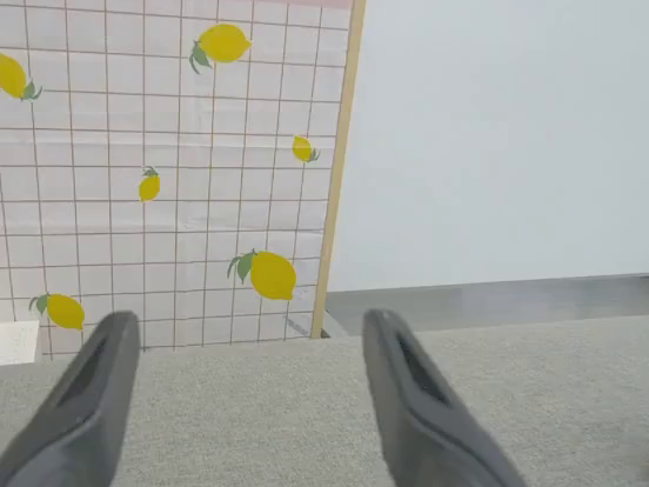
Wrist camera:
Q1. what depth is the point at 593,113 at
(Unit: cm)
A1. 129.2 cm.

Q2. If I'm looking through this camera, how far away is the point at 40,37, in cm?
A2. 69.3 cm.

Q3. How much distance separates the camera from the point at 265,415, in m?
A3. 0.326 m.

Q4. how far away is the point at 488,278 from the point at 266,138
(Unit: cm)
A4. 70.6 cm.

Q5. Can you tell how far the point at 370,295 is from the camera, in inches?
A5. 48.3 in.

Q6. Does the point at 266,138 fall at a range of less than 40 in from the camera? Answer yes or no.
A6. Yes.

